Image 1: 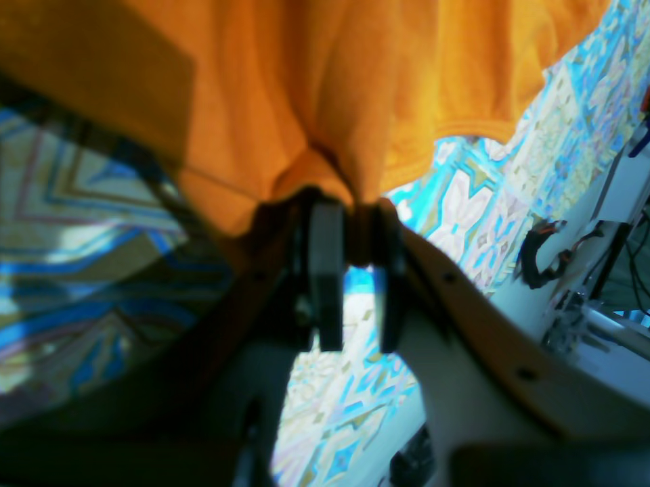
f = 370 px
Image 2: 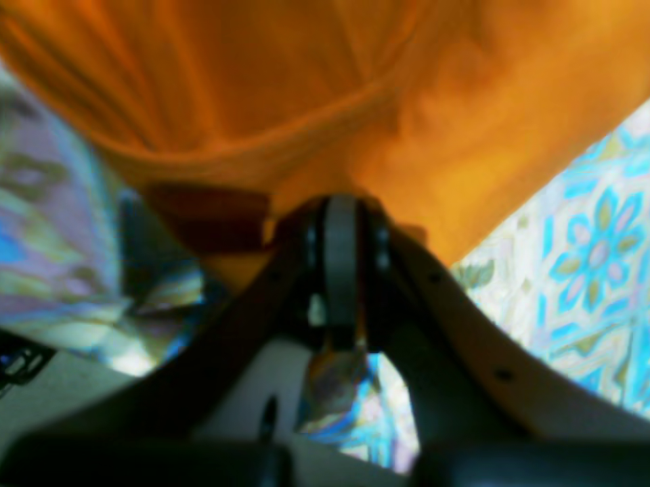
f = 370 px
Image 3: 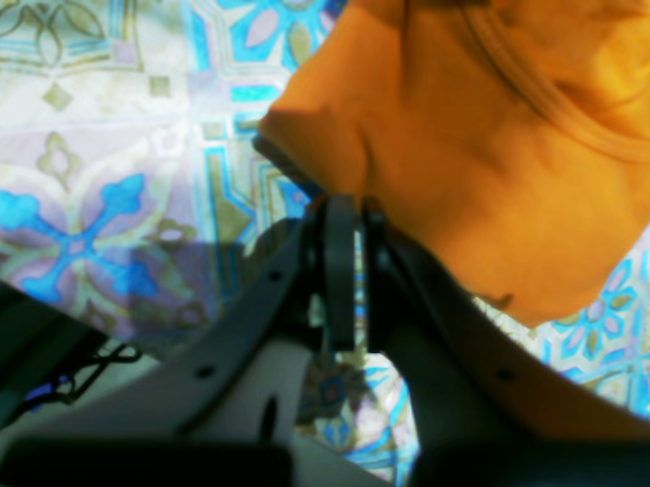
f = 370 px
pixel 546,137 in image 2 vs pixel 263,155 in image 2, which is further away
Pixel 546,137 in image 2 is the more distant one.
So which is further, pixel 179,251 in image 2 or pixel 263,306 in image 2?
It's pixel 179,251 in image 2.
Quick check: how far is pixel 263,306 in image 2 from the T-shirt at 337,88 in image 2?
The distance is about 0.077 metres.
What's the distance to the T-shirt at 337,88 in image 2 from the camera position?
Roughly 0.118 metres from the viewpoint.
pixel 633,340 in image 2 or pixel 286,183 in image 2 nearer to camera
Should be pixel 286,183 in image 2.
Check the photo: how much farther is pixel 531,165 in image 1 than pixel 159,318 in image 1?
0.160 metres.
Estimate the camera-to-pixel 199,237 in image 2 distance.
Approximately 0.121 metres.
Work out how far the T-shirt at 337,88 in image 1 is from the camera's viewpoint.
Its depth is about 0.100 metres.
